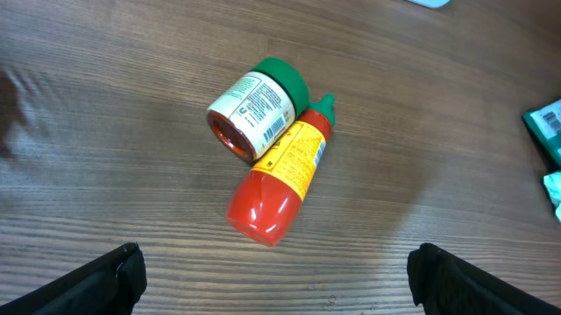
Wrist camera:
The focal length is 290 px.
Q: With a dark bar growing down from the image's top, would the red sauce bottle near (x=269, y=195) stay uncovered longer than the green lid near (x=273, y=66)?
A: yes
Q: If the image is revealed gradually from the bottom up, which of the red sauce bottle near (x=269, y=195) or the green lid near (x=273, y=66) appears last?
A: the green lid
